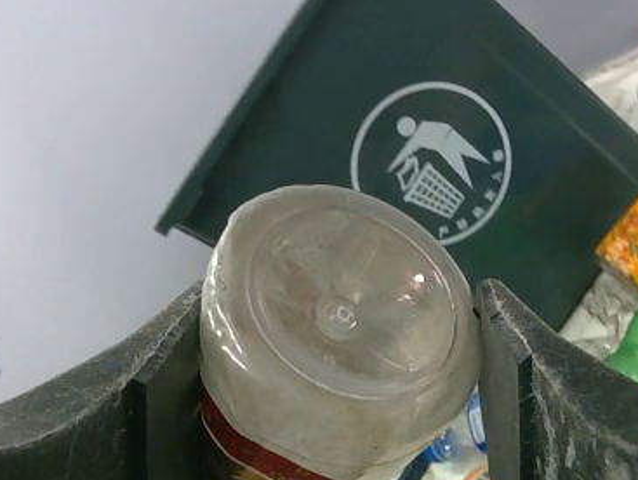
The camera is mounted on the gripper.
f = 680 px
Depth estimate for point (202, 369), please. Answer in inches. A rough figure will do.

Somewhere near 5 in.

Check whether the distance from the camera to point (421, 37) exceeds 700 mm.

No

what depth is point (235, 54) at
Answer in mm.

788 mm from the camera.

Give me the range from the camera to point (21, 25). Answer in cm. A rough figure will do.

Around 73 cm.

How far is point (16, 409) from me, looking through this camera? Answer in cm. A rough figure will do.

9 cm or so.

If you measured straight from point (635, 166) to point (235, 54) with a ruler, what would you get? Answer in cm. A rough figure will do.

I'd say 46 cm.

